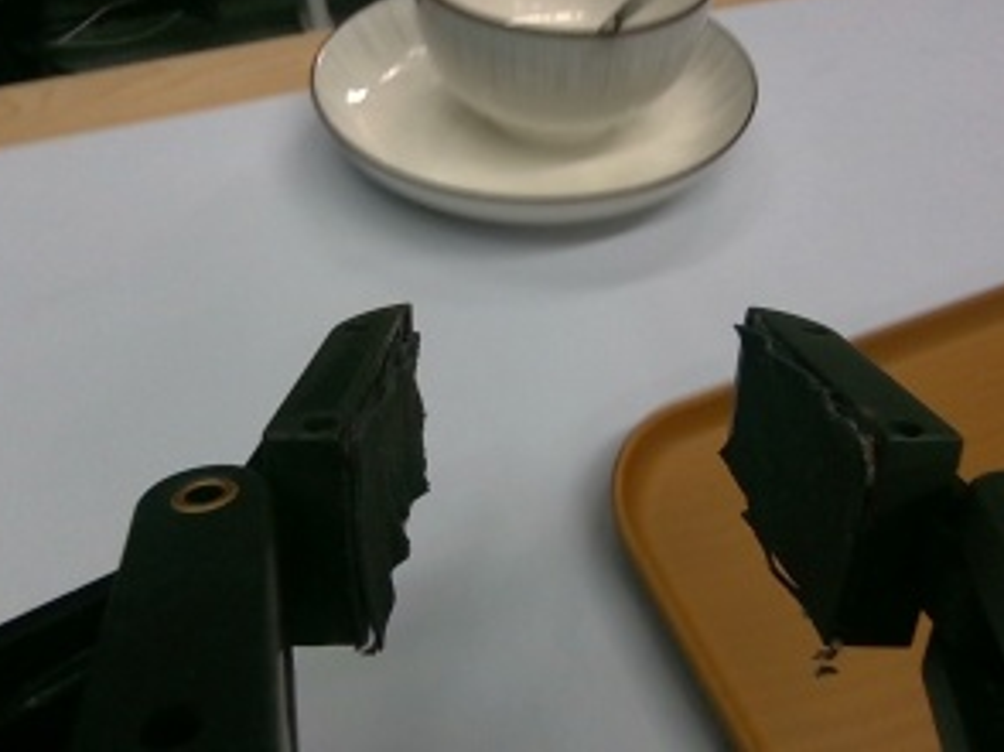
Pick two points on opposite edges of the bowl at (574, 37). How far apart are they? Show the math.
Physical size: about 9.7 cm
Edges: (425, 37), (698, 37)
Size in pixels = 698 - 425 = 273 px
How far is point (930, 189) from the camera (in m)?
0.30
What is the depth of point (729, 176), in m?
0.31
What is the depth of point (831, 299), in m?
0.26
